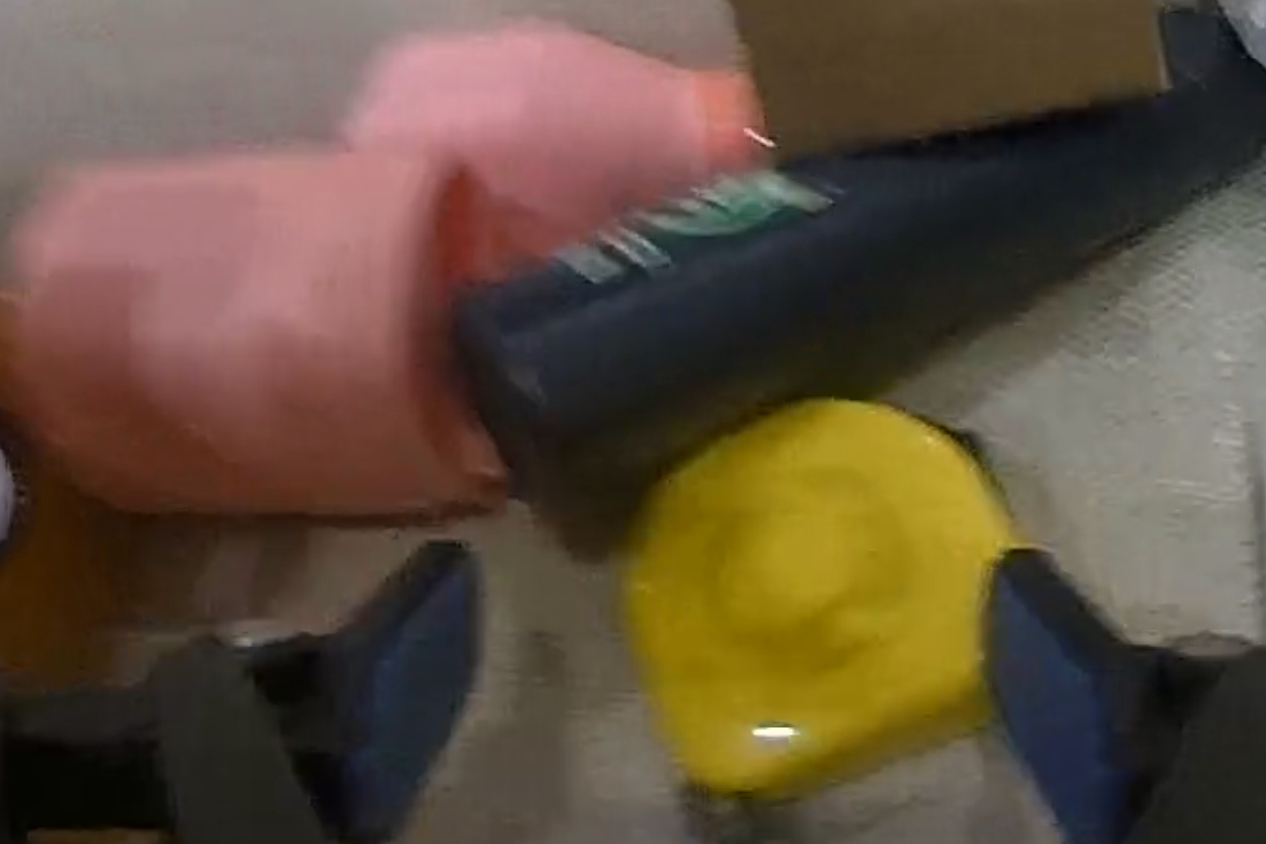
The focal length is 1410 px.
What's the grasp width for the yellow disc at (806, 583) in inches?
2.0 inches
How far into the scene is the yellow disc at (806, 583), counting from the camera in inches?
6.8 inches
